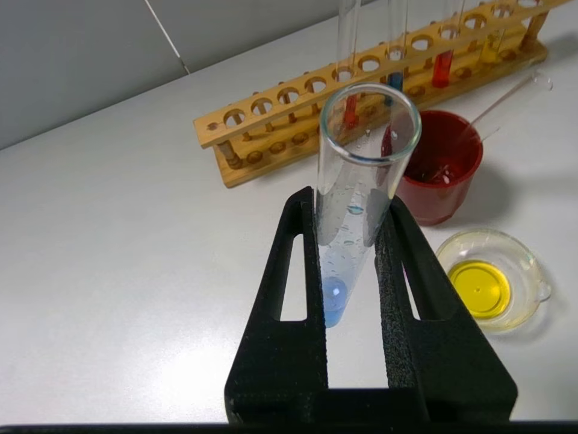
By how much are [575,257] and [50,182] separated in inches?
24.97

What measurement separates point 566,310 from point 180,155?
46.1 centimetres

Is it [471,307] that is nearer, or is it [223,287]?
[471,307]

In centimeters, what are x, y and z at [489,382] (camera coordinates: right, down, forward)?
(3.5, 2.9, 6.6)

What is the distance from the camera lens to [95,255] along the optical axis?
476 millimetres

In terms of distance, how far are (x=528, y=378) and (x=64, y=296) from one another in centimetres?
48.3

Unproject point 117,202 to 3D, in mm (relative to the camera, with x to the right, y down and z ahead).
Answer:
(-216, -18, 506)

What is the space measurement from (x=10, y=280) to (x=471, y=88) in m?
0.604

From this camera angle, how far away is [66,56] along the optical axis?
1.702 ft

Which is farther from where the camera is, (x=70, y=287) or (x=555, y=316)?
(x=70, y=287)

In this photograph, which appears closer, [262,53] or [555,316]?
[555,316]

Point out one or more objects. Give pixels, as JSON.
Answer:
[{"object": "little blue liquid", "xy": [334, 298]}]

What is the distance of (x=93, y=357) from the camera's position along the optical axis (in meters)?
0.416

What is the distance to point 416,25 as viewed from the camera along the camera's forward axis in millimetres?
524

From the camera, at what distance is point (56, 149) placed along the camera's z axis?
577 mm

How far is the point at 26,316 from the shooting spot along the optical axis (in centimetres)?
46.0

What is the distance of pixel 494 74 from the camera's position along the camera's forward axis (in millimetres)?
442

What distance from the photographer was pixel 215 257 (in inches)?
17.14
